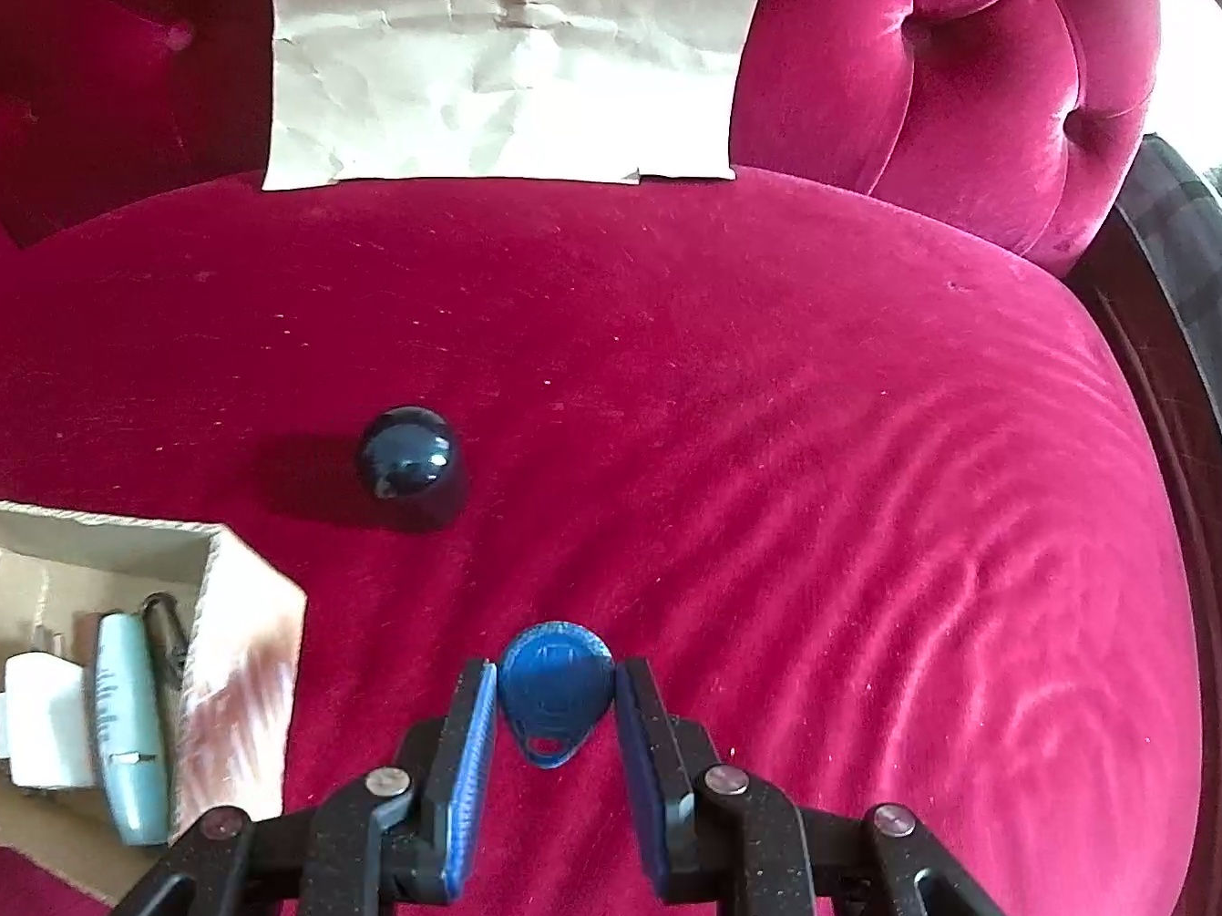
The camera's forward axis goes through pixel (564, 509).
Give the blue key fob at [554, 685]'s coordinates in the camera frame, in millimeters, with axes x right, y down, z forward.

(-1, 34, 120)

